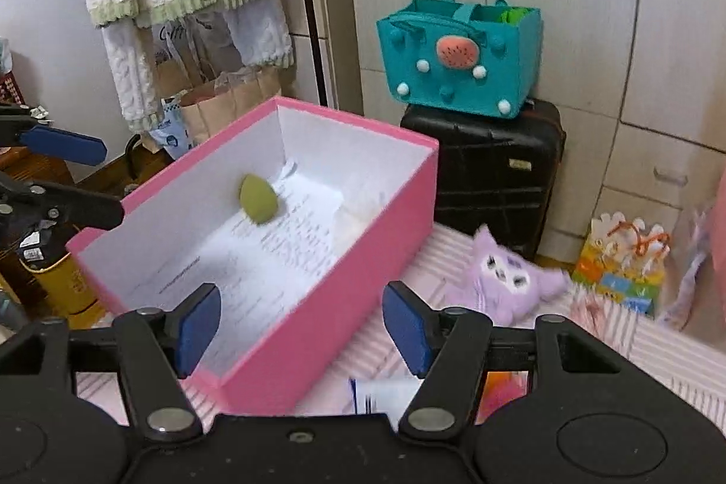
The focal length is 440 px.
- camera frame: the location of the box at x=364, y=176 relative to the teal bag at x=460, y=56, as left/right, up/down, forward/back distances? Give it in cm. Count right and up and forward as positive.
= (-23.1, -24.0, -29.5)
- In image coordinates, is the sponge located right or left of the teal bag at x=460, y=56?
= left
- For reaching the sponge, does the teal bag at x=460, y=56 go up or down in the picture?
= down
- If someone dragged the sponge to the teal bag at x=460, y=56, would that drag bring the object closer to the camera or farther from it?
= farther
- width of the sponge more than 5.5 centimeters? Reply YES or NO.
= NO
